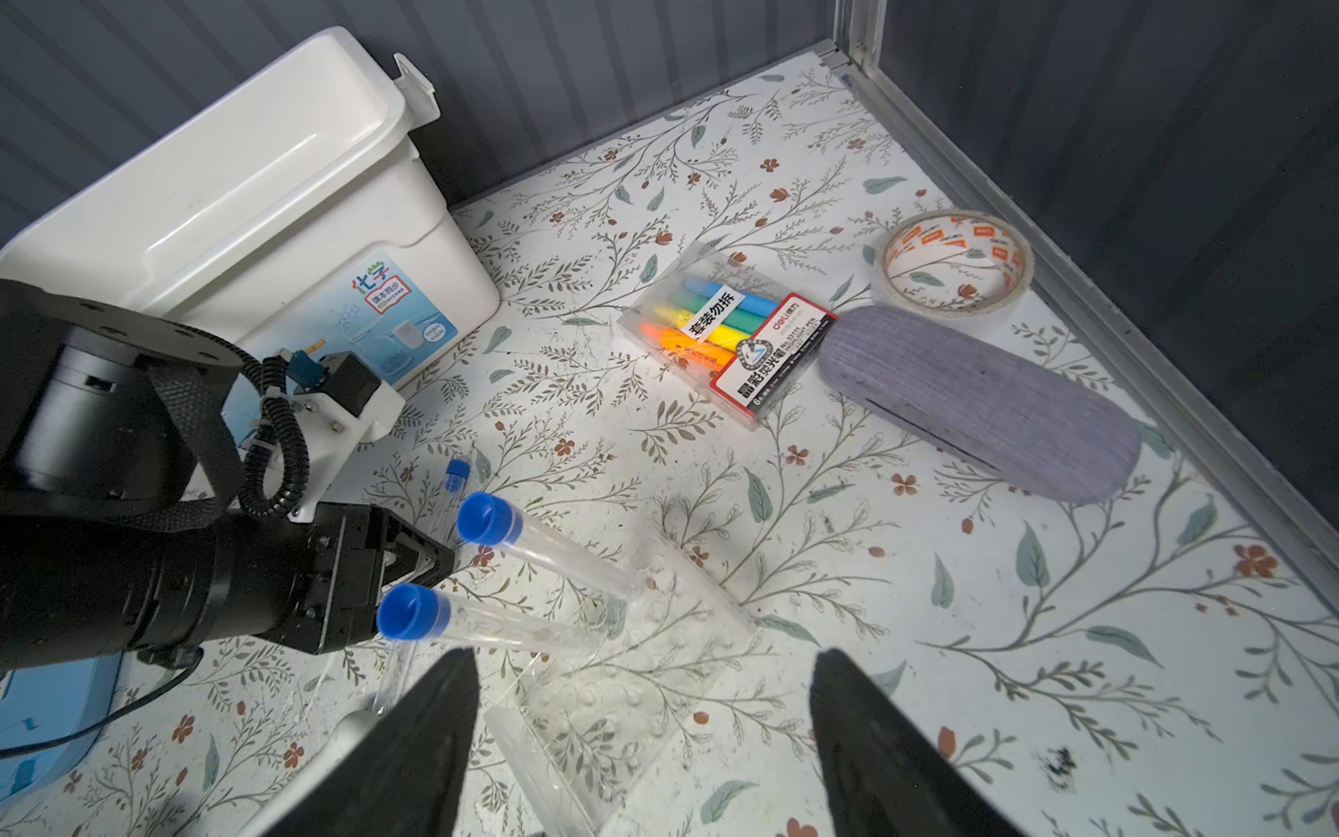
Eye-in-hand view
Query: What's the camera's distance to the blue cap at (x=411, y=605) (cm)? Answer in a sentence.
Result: By my estimate, the blue cap at (x=411, y=605) is 14.6 centimeters from the camera.
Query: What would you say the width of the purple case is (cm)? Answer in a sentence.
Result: The real width of the purple case is roughly 6.0 centimeters.
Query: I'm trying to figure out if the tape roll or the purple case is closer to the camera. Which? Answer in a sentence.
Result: Of the tape roll and the purple case, nearest the camera position is the purple case.
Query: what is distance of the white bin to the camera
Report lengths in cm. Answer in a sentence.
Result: The picture puts the white bin at a depth of 27.8 centimeters.
